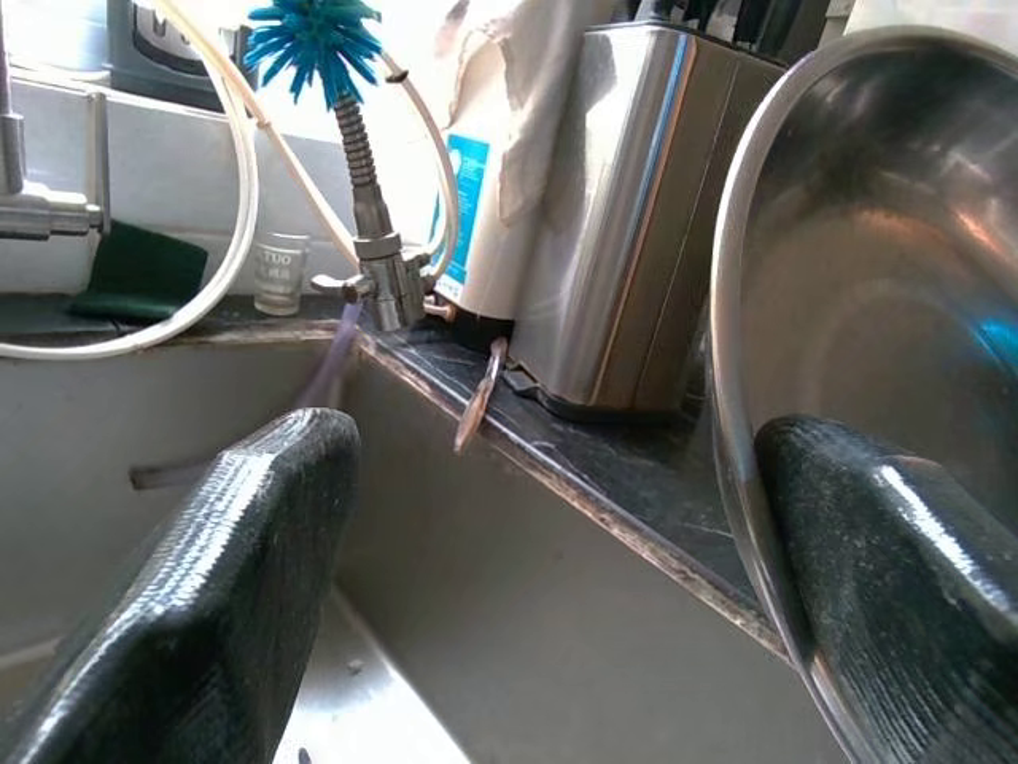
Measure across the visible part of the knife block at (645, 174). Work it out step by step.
Physical span ≈ 23.1 cm
Edge pixels: (573, 410), (690, 32)
Apparent span = sqrt((690 - 573)^2 + (410 - 32)^2) = 396 px
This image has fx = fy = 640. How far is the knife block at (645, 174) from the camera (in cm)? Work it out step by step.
Depth = focal length * physical span / apparent span = 640 * 23.1 / 396 = 37.3 cm
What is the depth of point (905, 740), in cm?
6.5
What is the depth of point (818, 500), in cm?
8.1
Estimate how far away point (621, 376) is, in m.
0.42
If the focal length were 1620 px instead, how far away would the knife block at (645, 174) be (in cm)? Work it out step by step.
Depth = focal length * physical span / apparent span = 1620 * 23.1 / 396 = 94.5 cm
